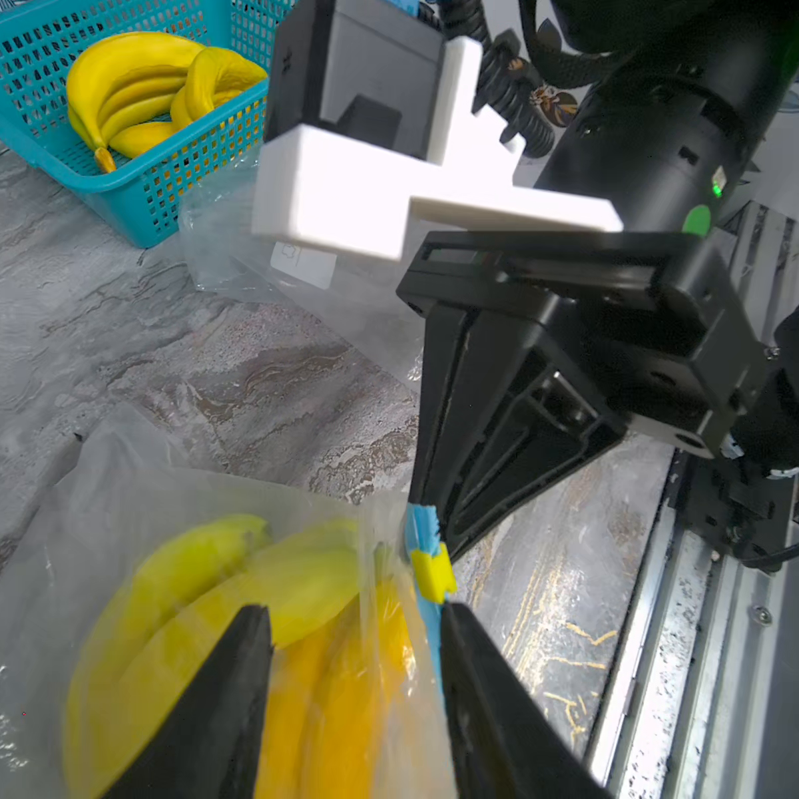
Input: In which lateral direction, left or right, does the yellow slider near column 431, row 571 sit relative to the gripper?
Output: right
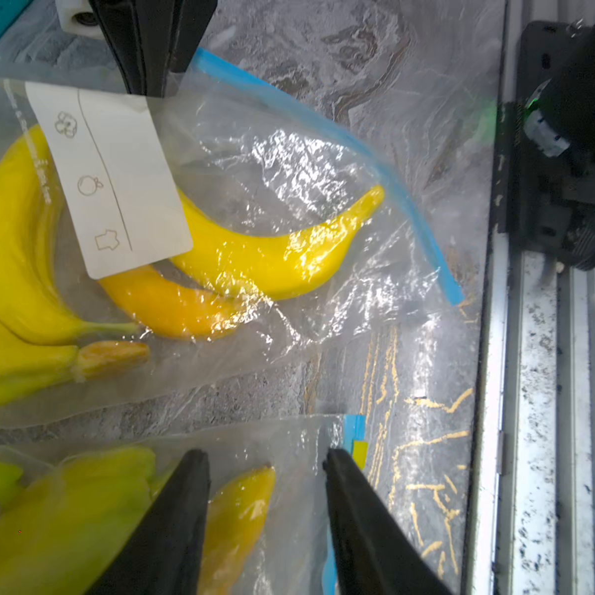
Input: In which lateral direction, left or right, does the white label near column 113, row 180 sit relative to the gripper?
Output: left
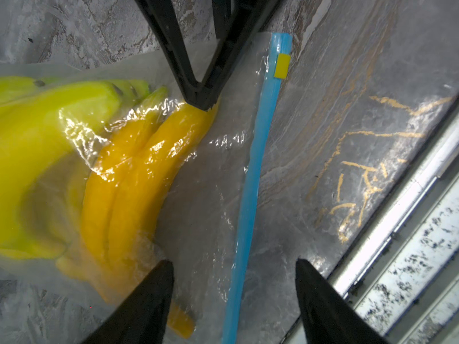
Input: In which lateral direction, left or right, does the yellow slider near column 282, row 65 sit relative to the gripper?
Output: right
